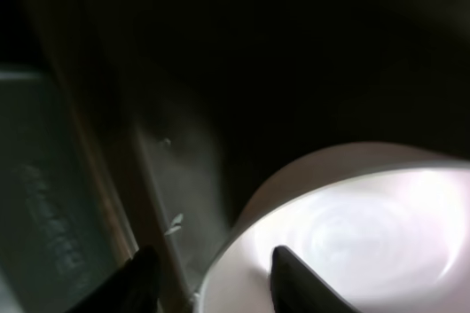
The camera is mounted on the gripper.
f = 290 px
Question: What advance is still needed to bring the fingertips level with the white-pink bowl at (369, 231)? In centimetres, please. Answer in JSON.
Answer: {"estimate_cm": 2.7}

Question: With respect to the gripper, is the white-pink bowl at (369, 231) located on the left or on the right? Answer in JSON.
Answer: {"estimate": "right"}

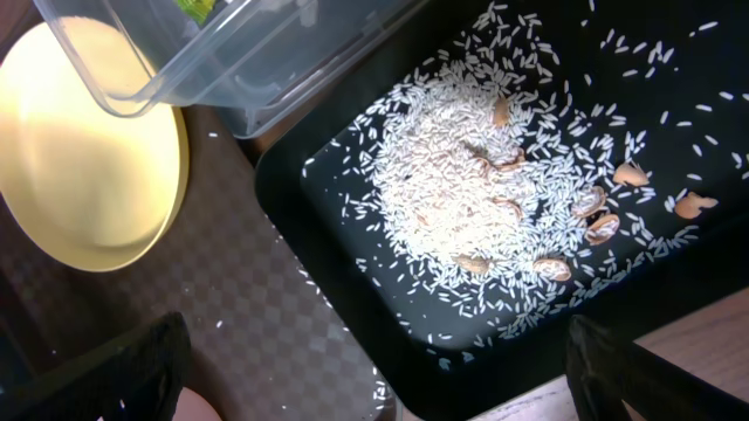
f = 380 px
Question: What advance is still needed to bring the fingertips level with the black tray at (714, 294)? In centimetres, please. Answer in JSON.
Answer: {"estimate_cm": 6.4}

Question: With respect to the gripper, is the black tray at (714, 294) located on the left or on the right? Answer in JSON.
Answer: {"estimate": "right"}

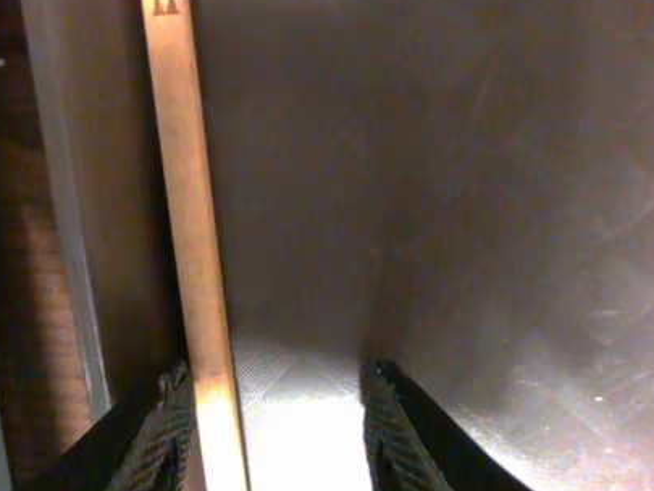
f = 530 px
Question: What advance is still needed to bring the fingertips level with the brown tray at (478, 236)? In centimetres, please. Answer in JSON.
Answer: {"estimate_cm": 0.7}

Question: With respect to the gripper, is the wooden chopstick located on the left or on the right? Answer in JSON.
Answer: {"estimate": "left"}

